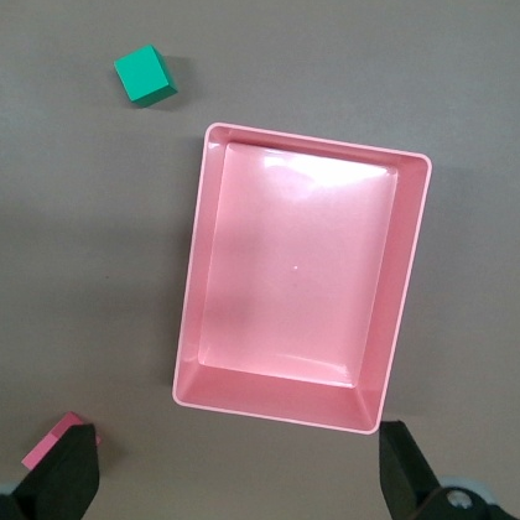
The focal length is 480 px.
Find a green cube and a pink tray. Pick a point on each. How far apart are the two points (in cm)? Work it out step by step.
Green cube: at (145, 76), depth ≈ 54.3 cm
Pink tray: at (307, 228), depth ≈ 61.3 cm
Gap in the image plane ≈ 25.5 cm
Depth gap = 61.3 − 54.3 = 7.0 cm
Total distance = √(gap in the image plane² + depth gap²) = √(25.5² + 7.0²) = 26.4 cm
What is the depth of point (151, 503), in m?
0.685
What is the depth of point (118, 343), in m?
0.647
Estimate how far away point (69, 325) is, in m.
0.644
